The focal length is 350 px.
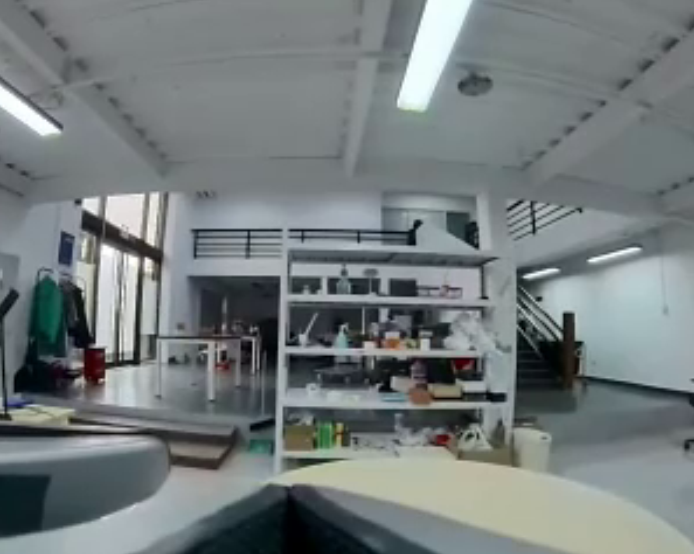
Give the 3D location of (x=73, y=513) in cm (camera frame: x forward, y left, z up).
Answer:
(8.3, 9.3, -8.2)

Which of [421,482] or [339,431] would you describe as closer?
[421,482]

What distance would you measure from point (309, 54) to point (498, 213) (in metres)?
2.336

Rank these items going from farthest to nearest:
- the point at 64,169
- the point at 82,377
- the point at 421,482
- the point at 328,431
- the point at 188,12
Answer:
the point at 82,377
the point at 64,169
the point at 328,431
the point at 188,12
the point at 421,482

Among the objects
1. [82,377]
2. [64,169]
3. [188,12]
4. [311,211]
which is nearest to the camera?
[188,12]

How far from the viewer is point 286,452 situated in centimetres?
249.8

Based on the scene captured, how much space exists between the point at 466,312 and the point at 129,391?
12.616 ft

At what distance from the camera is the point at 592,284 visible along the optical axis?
17.290 feet

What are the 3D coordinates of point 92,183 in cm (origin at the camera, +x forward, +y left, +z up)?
(315.3, 269.9, 107.7)

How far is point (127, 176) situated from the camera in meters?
3.172

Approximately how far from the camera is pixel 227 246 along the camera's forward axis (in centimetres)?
574.6

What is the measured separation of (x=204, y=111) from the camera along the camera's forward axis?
2507mm

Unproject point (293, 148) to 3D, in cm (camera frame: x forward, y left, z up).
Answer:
(321.2, 48.4, 122.0)

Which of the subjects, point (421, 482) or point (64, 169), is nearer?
point (421, 482)

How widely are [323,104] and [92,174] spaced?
2619mm

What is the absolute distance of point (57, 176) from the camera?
3122 mm

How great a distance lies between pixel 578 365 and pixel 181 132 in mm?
6498

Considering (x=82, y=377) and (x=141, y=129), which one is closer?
(x=141, y=129)

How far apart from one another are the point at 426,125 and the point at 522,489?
2746 millimetres

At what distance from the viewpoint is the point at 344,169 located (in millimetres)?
3392

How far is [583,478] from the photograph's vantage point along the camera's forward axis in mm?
2390

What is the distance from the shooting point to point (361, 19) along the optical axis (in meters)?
1.766

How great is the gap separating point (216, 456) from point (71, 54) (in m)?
3.073
